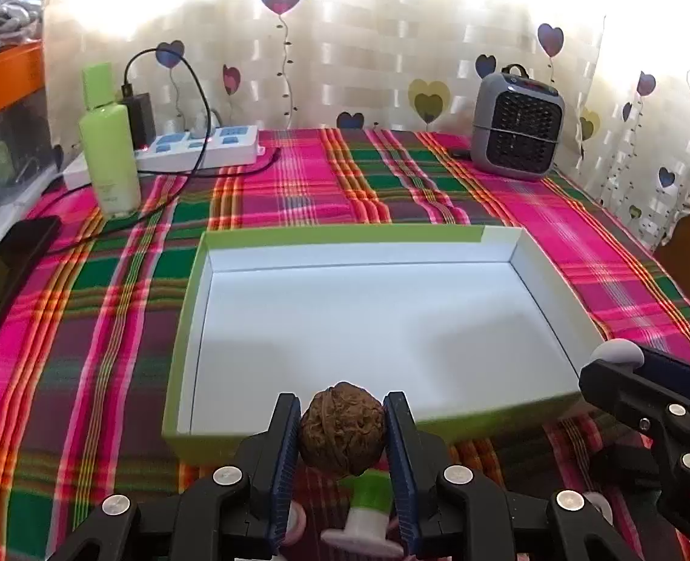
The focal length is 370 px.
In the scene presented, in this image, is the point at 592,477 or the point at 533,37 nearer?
the point at 592,477

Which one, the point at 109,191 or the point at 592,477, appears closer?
the point at 592,477

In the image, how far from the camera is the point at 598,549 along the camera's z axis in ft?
0.14

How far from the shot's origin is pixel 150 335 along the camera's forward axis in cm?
21.1

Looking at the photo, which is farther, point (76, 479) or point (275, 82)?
point (275, 82)

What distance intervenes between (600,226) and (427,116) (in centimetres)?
32.3

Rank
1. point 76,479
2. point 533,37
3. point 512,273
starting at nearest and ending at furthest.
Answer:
1. point 76,479
2. point 512,273
3. point 533,37

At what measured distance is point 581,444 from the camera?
0.552 feet

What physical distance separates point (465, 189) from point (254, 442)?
0.37 metres

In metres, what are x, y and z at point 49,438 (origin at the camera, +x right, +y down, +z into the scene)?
(-0.167, 0.086, 0.148)

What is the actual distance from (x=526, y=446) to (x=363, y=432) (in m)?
0.13

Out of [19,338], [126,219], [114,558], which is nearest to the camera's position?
[114,558]

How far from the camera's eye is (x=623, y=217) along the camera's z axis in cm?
75.7

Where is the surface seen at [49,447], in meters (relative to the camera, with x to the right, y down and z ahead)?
(-0.165, 0.089, 0.144)

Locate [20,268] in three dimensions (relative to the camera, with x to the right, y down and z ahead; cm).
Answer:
(-28.1, -1.8, 23.3)

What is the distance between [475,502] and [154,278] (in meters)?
0.25

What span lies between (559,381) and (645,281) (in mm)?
215

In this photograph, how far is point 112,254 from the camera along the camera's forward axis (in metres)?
0.27

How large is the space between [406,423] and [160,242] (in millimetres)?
263

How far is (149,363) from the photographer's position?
0.640ft

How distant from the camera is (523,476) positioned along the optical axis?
0.514ft

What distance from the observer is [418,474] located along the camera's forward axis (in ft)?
0.24

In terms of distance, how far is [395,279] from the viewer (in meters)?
0.26
